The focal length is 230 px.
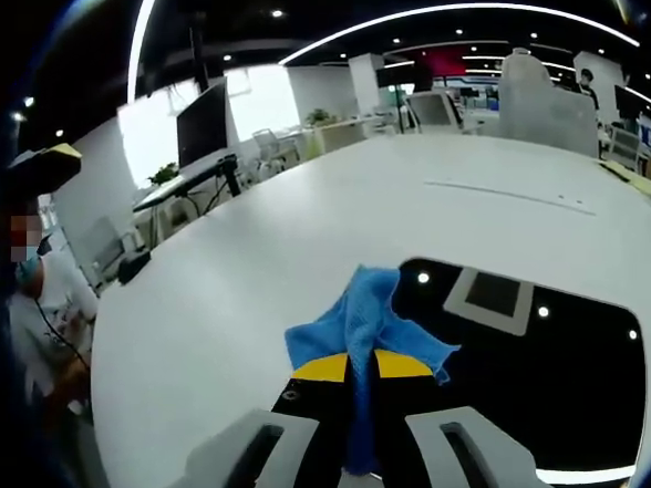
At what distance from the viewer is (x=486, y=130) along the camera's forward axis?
1.77m

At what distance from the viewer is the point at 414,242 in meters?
0.22

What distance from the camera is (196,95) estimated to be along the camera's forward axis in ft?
10.94

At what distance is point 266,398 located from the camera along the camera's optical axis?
120 mm

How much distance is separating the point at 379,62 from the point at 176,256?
6.67 meters

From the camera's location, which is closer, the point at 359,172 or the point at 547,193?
the point at 547,193

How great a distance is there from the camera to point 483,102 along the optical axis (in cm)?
394.8

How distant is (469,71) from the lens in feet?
13.41

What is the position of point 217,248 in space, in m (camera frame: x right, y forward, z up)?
(-0.168, 0.335, -0.006)

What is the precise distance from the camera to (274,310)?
0.19 m

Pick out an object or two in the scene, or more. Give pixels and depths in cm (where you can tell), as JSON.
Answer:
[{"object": "mirror", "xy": [557, 366]}, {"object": "blue cleaning cloth", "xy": [365, 324], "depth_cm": 11.8}, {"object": "white table", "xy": [225, 300], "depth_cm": 21.8}]

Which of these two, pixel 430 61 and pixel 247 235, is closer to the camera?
pixel 247 235

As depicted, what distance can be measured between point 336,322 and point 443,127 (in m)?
1.91

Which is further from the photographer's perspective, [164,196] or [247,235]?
[164,196]

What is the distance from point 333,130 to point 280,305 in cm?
380.4

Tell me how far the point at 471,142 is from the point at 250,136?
15.423 feet

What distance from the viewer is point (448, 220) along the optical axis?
23.7 centimetres

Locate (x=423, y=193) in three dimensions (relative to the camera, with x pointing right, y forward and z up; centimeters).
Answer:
(14.2, 31.6, 7.6)
